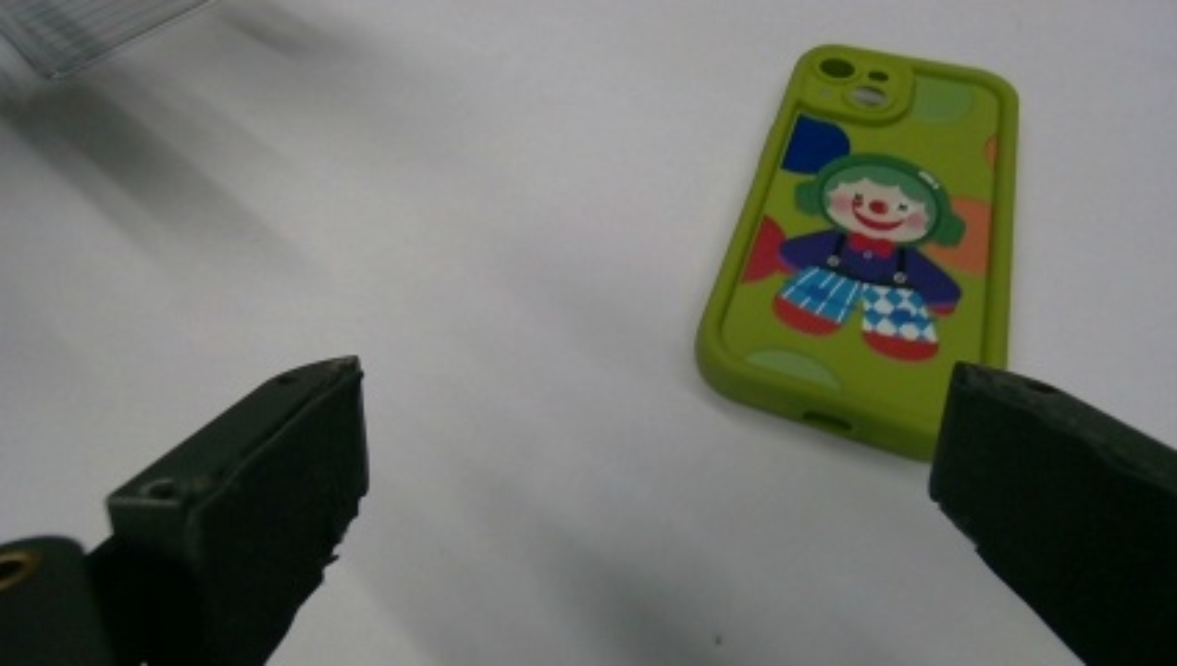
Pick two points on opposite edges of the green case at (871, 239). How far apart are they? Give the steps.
Physical size ≈ 7.5 cm
Edges: (748, 198), (1008, 285)
Apparent size = √((1008 − 748)² + (285 − 198)²) = 274 px
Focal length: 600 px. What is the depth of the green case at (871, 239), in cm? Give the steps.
Distance from the camera = focal length × physical size / apparent size = 600 × 7.5 / 274 = 16.4 cm
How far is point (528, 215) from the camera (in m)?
0.199
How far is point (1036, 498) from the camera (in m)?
0.073
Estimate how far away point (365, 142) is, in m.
0.225
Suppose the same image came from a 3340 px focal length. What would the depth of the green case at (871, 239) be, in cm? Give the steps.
Distance from the camera = focal length × physical size / apparent size = 3340 × 7.5 / 274 = 91.4 cm
